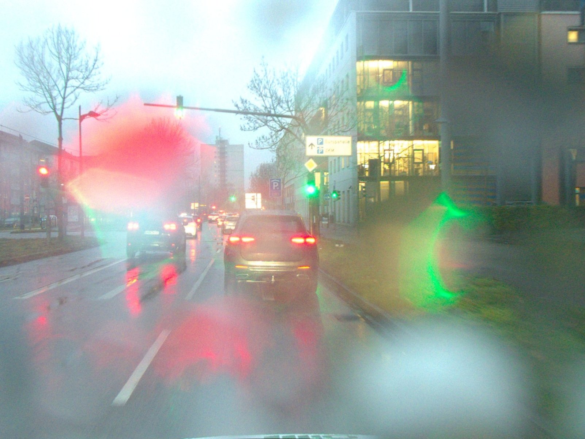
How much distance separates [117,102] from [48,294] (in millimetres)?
17639

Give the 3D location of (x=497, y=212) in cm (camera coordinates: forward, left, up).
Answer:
(2886, -993, 34)

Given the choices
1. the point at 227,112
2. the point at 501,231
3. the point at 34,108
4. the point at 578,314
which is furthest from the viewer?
the point at 501,231

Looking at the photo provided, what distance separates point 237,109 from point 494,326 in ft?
63.5

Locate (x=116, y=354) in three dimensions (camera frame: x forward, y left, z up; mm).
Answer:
(6294, 1887, -1378)

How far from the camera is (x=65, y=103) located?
27.3 meters

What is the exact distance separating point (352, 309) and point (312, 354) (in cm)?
105

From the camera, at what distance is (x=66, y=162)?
27127mm

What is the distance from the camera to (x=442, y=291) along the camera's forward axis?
9.78 meters

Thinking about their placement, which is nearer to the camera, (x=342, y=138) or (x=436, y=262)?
(x=436, y=262)

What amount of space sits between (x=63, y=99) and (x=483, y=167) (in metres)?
38.9

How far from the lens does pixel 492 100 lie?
54.3m

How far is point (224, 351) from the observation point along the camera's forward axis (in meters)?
10.4

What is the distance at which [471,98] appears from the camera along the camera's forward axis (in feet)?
177

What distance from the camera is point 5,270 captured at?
608 inches

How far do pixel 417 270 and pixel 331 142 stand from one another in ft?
42.5

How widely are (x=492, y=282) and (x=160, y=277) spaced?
1204 cm

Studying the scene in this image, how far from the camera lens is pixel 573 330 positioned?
6.60 meters

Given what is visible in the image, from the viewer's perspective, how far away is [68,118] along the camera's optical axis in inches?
1073

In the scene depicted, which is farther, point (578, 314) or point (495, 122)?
point (495, 122)

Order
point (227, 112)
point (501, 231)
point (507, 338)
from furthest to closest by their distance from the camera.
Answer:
point (501, 231) → point (227, 112) → point (507, 338)

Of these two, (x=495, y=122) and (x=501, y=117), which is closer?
(x=501, y=117)

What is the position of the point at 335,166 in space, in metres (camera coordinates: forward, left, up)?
(25.16, -1.83, 2.15)
